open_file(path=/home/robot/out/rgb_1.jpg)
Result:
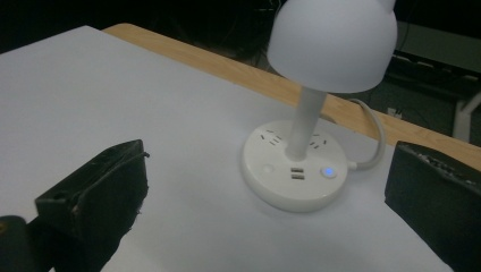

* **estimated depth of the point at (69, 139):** 12.3 inches
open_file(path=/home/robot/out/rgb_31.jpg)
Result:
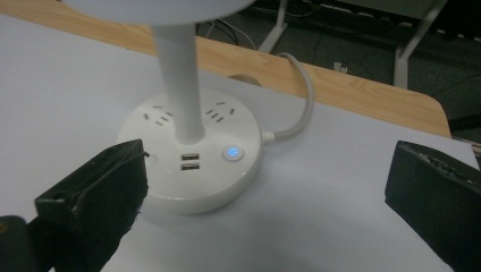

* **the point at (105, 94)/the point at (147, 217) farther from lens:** the point at (105, 94)
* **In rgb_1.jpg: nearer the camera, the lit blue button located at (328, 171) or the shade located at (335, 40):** the shade
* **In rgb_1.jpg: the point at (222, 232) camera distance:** 9.4 inches
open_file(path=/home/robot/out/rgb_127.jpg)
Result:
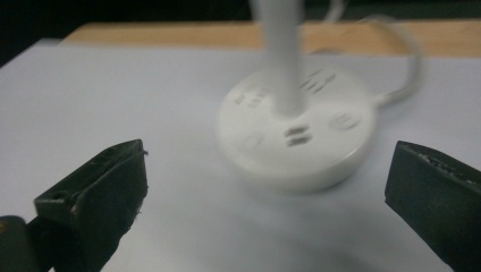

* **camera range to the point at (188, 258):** 6.4 inches
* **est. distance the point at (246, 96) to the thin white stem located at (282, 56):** 2.6 inches
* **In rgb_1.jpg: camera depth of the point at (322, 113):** 16.0 inches
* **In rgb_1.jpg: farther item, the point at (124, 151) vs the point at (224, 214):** the point at (224, 214)
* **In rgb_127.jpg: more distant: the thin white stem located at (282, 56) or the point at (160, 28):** the point at (160, 28)
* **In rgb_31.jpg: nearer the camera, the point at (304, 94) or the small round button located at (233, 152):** the small round button located at (233, 152)
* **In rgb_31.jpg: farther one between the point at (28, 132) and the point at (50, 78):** the point at (50, 78)
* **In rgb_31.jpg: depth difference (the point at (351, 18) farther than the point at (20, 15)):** 55.1 inches
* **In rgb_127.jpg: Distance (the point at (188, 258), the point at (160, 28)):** 16.3 inches
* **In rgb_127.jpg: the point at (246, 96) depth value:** 8.0 inches
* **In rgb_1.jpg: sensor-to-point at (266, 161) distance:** 10.4 inches
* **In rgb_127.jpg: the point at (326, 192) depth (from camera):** 6.7 inches
